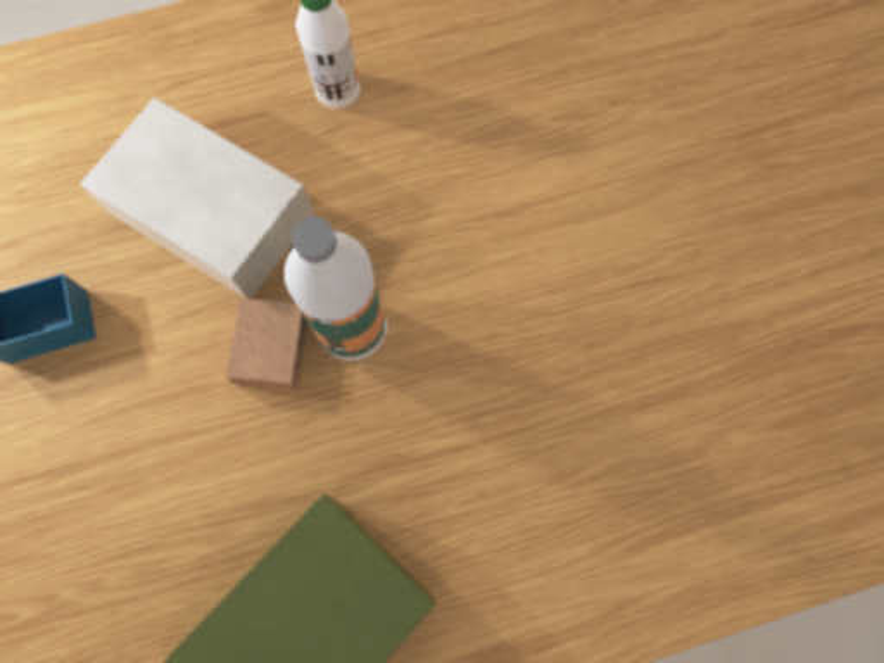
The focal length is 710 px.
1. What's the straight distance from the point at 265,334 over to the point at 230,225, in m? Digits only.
0.107
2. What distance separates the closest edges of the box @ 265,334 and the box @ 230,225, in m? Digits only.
0.007
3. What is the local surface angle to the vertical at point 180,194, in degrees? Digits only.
90
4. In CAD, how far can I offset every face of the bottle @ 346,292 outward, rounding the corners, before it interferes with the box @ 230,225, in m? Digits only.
0.069
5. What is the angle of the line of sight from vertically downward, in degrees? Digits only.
17
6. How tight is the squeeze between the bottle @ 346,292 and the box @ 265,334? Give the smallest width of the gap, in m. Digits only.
0.010
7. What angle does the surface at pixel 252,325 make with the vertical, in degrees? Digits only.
90
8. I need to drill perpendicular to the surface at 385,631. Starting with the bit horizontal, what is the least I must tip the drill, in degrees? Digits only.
90
